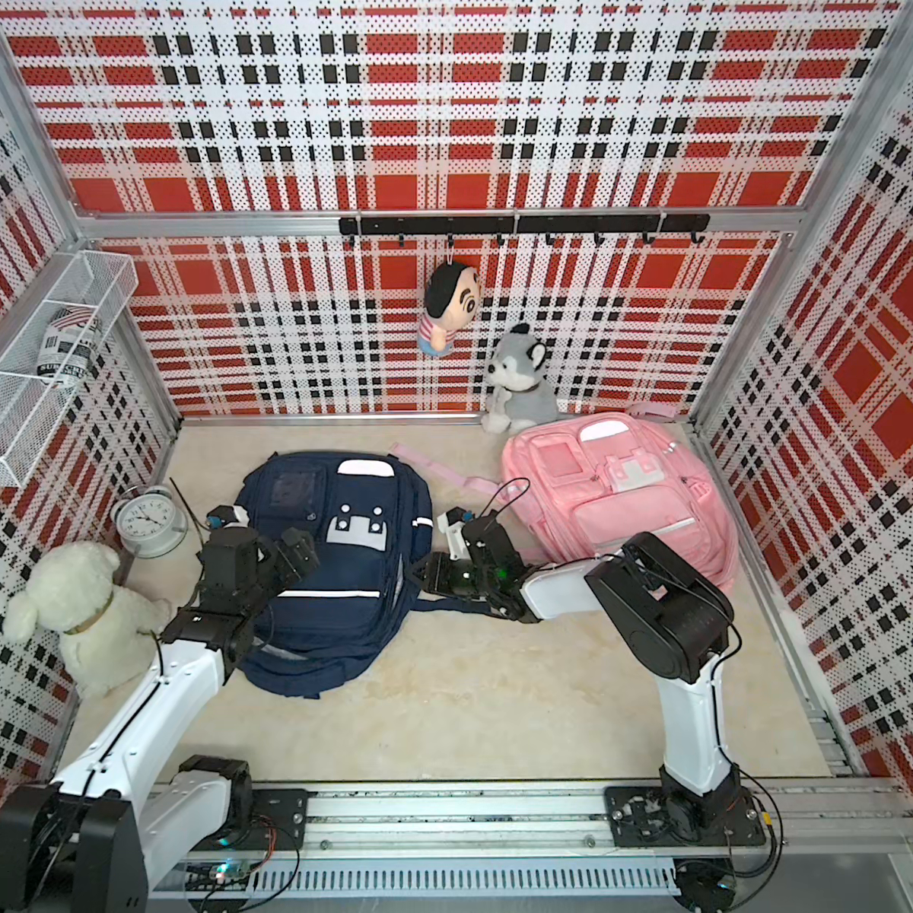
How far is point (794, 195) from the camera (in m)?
0.90
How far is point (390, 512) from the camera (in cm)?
102.9
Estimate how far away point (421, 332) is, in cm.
101.9
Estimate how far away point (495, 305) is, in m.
1.09
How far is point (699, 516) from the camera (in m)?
1.02
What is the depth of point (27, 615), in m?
0.75
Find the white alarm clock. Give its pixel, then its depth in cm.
(151, 522), 101.9 cm
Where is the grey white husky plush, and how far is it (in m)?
(519, 399), 1.128 m
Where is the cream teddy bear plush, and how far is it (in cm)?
(71, 594), 77.2 cm
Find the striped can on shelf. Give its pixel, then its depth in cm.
(70, 339), 76.6 cm
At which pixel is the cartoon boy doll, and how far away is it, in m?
(453, 290), 0.919 m
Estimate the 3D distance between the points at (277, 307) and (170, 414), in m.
0.37
